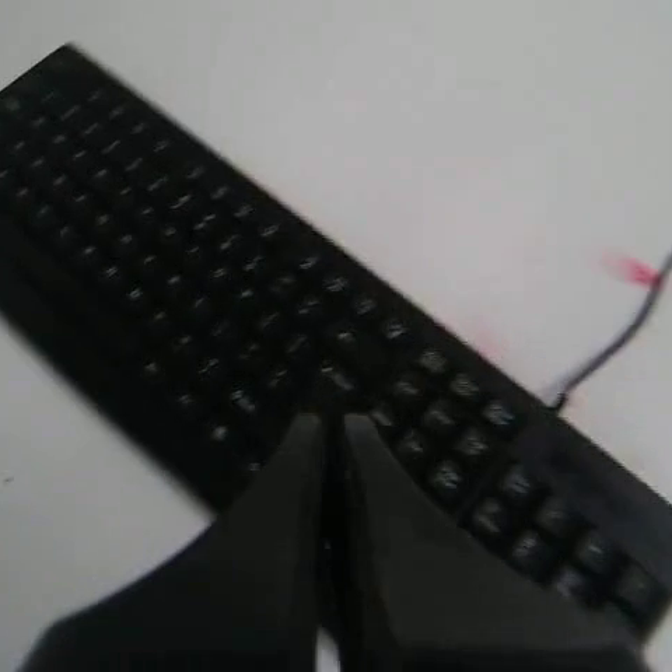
<question>How far do the arm's fingertips sit from the keyboard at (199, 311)?</question>
<answer>around 9.5 in</answer>
